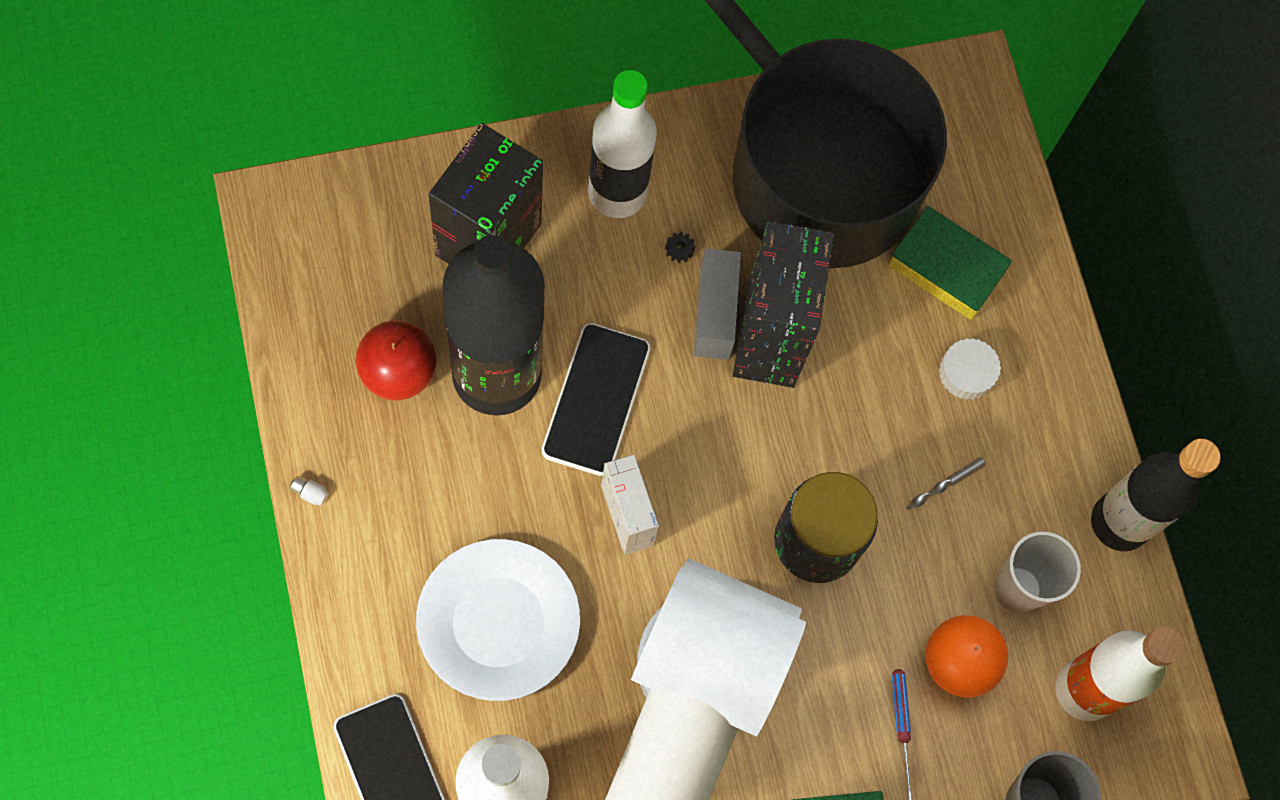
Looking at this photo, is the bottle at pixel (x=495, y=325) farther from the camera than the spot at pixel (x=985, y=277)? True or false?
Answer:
False
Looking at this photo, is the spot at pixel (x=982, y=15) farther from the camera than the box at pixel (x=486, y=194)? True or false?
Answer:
True
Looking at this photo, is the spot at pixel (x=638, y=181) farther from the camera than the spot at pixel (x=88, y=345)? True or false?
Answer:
False
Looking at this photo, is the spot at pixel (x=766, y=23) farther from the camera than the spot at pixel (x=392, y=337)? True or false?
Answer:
True
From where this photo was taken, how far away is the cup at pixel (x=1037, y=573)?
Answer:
1.80 metres
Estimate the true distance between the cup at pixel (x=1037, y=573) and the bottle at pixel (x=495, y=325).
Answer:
0.59 metres
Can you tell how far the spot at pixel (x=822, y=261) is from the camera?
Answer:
1.72 metres
